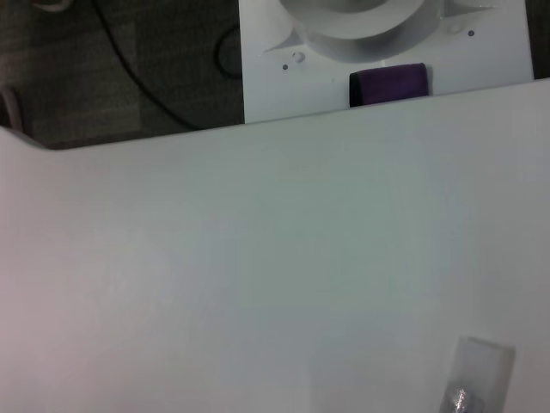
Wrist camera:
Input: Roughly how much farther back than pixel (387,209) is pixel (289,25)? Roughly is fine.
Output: about 0.61 m
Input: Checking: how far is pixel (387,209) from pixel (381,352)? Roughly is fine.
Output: about 0.06 m
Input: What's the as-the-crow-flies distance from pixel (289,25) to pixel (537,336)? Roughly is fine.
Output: about 0.72 m
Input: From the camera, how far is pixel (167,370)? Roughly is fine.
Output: about 0.26 m
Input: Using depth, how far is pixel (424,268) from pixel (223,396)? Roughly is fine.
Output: about 0.11 m
